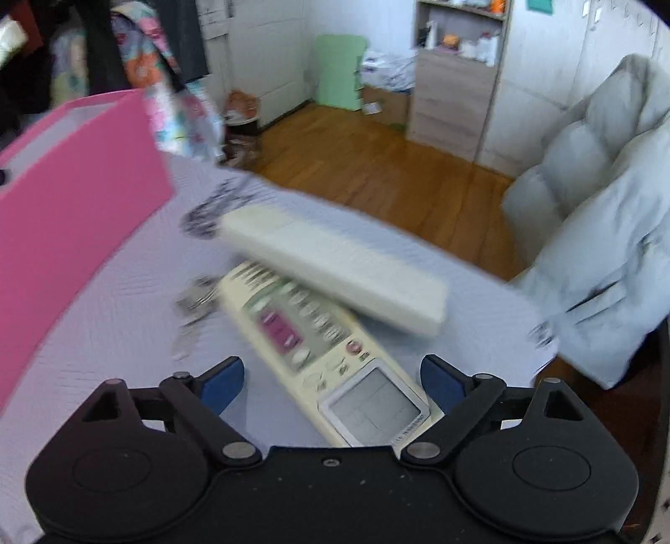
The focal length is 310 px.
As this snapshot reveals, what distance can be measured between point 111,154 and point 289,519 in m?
0.246

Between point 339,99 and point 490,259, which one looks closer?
point 490,259

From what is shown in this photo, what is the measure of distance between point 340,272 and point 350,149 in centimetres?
172.4

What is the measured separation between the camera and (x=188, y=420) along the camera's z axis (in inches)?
2.59

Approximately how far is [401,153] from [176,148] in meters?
1.226

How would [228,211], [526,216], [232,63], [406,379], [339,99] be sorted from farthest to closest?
[339,99] > [232,63] > [526,216] > [228,211] > [406,379]

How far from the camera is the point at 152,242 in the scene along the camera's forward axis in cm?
22.0

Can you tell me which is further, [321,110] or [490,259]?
[321,110]

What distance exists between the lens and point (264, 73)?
1.589 m

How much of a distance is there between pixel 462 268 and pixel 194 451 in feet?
0.643

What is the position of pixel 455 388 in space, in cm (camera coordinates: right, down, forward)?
(4.2, 3.4, 9.7)

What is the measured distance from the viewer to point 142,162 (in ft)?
0.668

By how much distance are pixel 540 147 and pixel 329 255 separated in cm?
172.9

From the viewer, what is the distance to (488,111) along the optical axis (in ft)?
4.349

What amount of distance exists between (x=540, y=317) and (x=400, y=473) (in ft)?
0.607

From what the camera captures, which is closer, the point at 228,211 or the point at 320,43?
the point at 228,211

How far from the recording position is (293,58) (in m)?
1.723

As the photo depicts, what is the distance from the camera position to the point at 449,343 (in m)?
0.170

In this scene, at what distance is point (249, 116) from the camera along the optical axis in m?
1.470

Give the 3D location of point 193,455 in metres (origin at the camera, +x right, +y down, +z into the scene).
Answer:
(-0.028, 0.033, 0.052)

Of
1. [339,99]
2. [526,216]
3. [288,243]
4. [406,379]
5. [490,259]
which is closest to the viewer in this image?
[406,379]

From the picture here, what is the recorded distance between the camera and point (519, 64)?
1019mm

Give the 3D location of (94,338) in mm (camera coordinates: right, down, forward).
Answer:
(-164, 33, 169)
